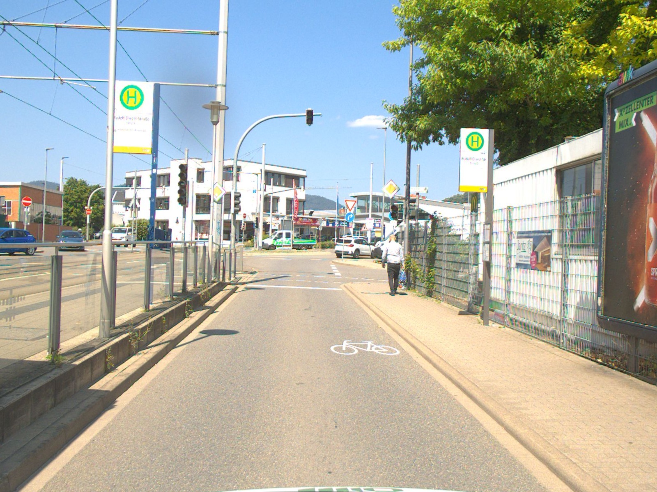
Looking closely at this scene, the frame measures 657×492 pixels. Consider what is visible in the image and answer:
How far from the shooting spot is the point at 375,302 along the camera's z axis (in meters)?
16.3

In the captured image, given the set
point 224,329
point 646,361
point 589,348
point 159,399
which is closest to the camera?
point 159,399

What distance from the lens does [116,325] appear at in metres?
8.24

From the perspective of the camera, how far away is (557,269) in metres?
9.78

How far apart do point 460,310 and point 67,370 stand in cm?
1004

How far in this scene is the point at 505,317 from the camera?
12.2 m

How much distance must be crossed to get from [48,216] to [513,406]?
245 ft

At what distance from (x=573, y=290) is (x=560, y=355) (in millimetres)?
1947

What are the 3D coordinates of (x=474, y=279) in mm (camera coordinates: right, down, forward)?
(3149, 689, 14373)

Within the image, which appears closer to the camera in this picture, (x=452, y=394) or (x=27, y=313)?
(x=452, y=394)

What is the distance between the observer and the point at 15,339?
7077mm

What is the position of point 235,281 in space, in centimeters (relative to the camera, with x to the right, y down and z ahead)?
(-318, 115, 2249)

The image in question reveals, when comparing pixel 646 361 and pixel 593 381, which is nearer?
pixel 593 381

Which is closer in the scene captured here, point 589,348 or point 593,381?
point 593,381

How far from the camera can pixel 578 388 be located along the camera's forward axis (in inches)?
265

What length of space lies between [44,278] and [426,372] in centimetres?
1409

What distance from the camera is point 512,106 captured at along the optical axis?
17.2 metres

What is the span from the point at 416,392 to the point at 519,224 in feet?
23.6

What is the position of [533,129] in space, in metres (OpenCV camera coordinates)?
(5.23, -2.84, 17.05)

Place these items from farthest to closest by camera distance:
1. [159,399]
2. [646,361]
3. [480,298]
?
1. [480,298]
2. [646,361]
3. [159,399]

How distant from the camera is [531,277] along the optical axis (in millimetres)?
10924

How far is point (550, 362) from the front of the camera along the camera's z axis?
8.22 m

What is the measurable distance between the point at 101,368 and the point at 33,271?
16.1 meters
